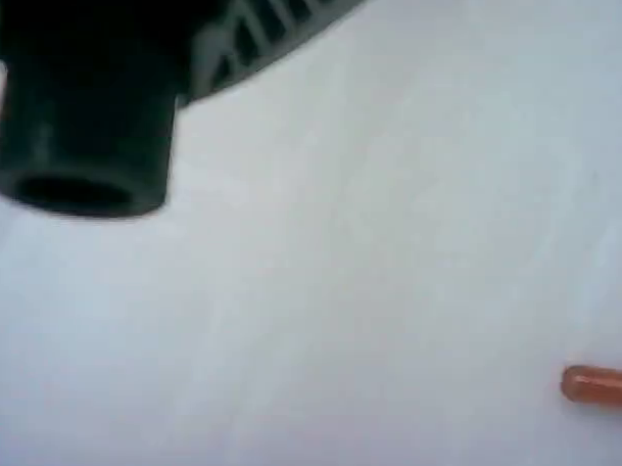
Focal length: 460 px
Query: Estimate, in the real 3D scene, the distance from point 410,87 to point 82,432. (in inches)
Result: 11.0 inches.
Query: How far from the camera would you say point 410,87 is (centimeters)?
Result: 26.2 centimeters.
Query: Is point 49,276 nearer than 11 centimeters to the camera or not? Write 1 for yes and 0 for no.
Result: 0
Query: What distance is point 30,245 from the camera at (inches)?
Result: 10.6 inches.
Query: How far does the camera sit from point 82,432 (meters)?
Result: 0.278 meters.
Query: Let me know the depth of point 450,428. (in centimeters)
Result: 27.8 centimeters.
